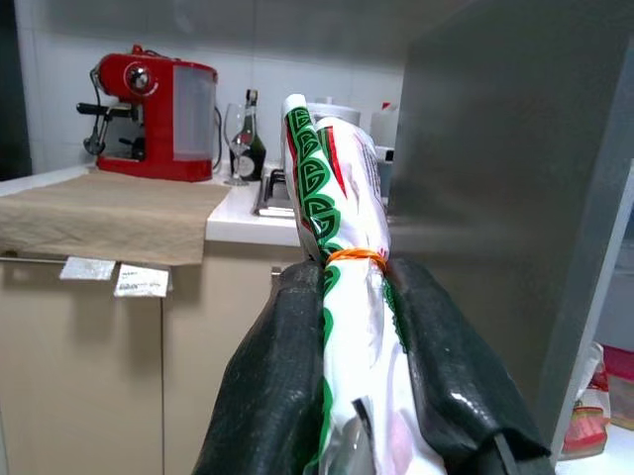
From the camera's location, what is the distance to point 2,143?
0.91 m

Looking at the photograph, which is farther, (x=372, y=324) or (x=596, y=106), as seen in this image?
(x=596, y=106)

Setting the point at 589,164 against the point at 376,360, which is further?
the point at 589,164

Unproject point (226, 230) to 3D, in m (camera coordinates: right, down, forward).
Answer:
(-0.155, -0.011, 0.665)

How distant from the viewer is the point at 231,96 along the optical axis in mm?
1079

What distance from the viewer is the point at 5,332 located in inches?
26.16

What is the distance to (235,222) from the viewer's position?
0.66 m

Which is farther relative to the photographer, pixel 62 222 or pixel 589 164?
pixel 62 222

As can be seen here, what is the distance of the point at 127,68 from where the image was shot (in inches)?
33.32

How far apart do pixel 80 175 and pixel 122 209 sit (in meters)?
0.28

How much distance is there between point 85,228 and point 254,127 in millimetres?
533

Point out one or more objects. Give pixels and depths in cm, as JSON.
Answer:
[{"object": "red coffee machine", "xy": [153, 123], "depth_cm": 89.3}]

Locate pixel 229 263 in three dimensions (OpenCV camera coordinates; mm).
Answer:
(-155, 46, 688)

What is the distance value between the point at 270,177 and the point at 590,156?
0.76 meters

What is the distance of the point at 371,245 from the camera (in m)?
0.09

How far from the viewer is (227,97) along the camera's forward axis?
1078 mm

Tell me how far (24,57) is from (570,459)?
51.40 inches

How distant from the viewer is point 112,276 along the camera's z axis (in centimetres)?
64.6
